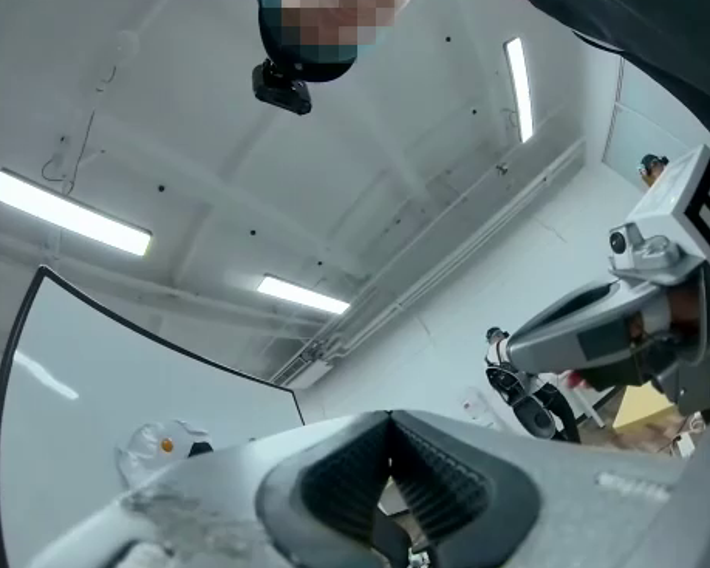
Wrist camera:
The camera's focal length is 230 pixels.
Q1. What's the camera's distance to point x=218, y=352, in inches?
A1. ~134.1 in

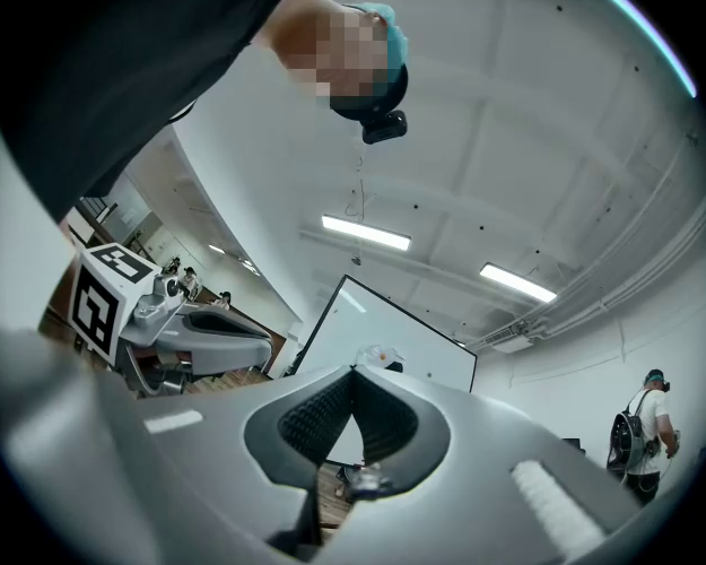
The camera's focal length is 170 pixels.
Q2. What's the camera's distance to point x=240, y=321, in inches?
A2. ~6.3 in

